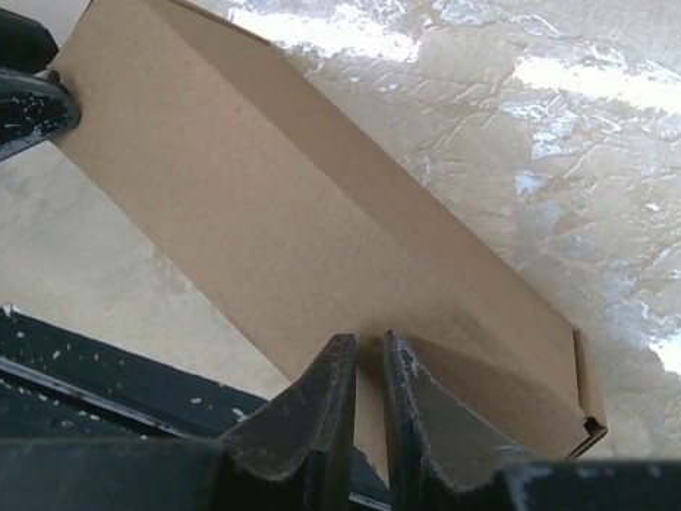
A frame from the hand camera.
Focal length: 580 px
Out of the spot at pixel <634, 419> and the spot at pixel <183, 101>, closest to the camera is the spot at pixel <183, 101>.
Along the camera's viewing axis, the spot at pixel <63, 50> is 17.2 centimeters out.
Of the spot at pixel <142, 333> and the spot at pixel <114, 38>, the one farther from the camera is the spot at pixel <142, 333>.
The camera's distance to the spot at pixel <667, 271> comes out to 20.7 centimeters.
